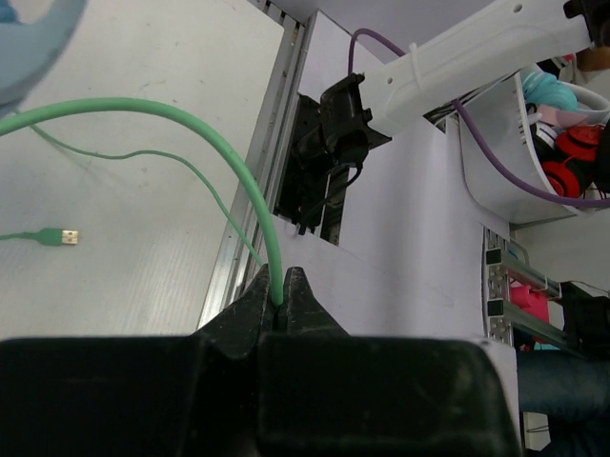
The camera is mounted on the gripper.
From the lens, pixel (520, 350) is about 85 centimetres away.
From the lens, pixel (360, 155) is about 45 centimetres away.
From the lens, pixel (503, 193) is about 74 centimetres away.
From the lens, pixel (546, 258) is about 165 centimetres away.
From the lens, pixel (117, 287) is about 36 centimetres away.
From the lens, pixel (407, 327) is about 58 centimetres away.
